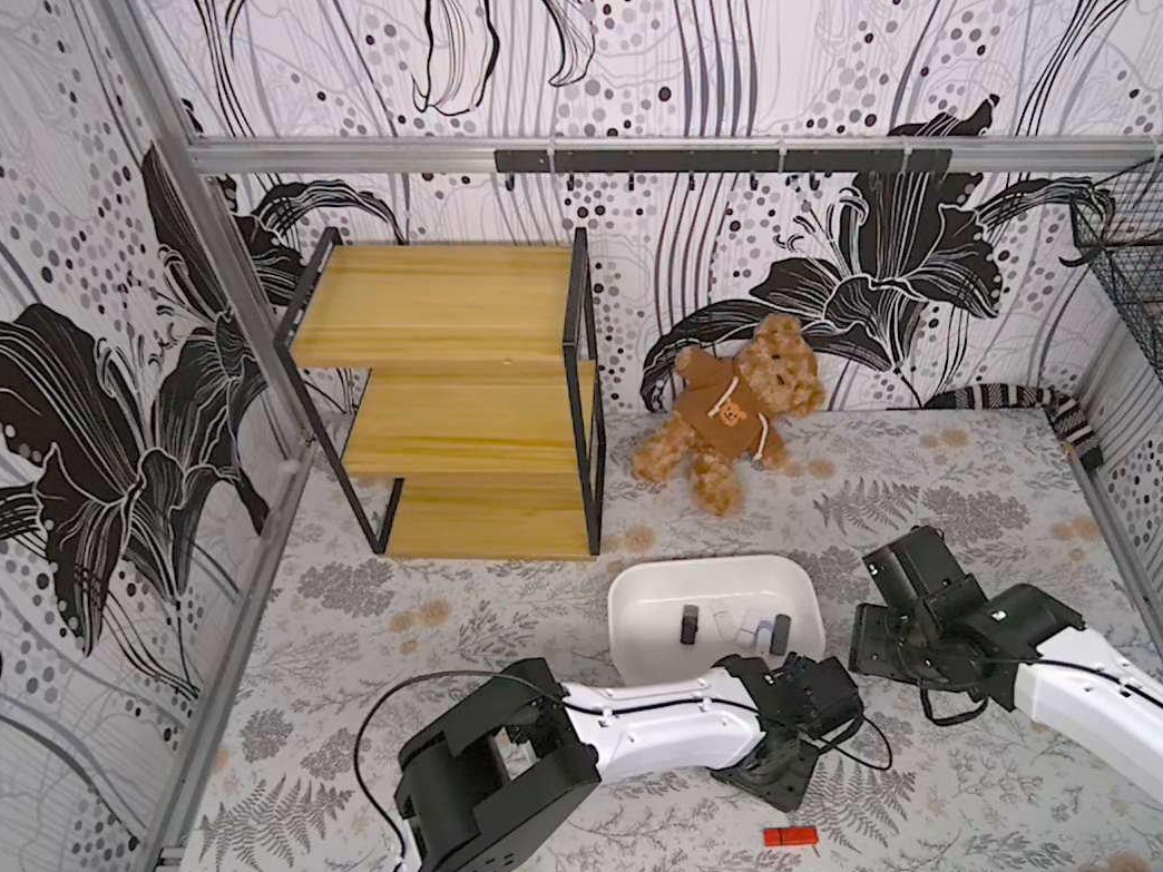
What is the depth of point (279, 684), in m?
0.964
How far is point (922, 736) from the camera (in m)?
0.918
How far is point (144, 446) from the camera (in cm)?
89.0
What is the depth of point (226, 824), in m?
0.866
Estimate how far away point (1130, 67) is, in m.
0.887
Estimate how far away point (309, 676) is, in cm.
97.2
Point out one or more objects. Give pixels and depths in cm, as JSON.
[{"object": "white plastic storage box", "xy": [671, 613], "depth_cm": 102.0}, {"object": "red usb drive", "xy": [807, 835], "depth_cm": 84.4}, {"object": "striped black white cloth", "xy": [1067, 413], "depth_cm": 123.3}, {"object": "brown teddy bear", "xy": [731, 408], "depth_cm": 112.0}, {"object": "wooden shelf black metal frame", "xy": [461, 411], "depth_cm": 101.5}]
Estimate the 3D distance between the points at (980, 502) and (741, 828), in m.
0.573
